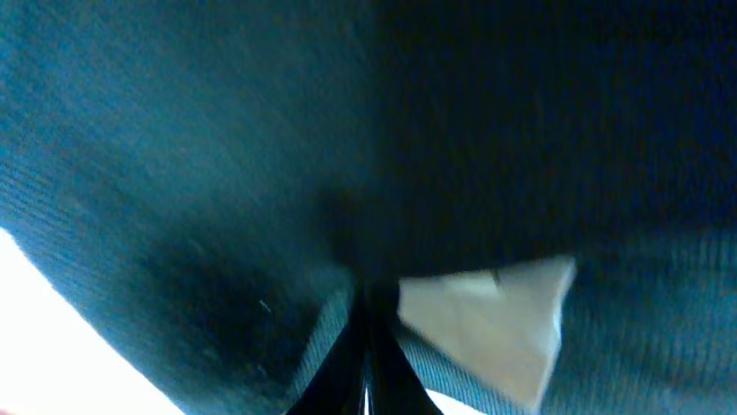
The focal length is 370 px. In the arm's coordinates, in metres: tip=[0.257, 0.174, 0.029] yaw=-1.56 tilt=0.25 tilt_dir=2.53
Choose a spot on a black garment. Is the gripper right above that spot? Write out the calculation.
Black garment: pixel (270, 153)
Where the gripper would land: (381, 249)
Offset right in the image ≈ -0.036 m
Offset up in the image ≈ 0.028 m
Image right, in the arm's axes = (cos(yaw), sin(yaw)) = (cos(-1.56), sin(-1.56)) = (0.011, -1.000)
Image up, in the arm's axes = (-sin(yaw), cos(yaw)) = (1.000, 0.011)
Move = offset right · image right + offset up · image up = -0.036 · (0.011, -1.000) + 0.028 · (1.000, 0.011) = (0.028, 0.036) m
Goal = tip + move = (0.257, 0.174) + (0.028, 0.036) = (0.285, 0.210) m
Distance to move = √(0.028² + 0.036²) = 0.046 m
Lined up (within 0.02 m)? 0.046 ≥ 0.02, so no
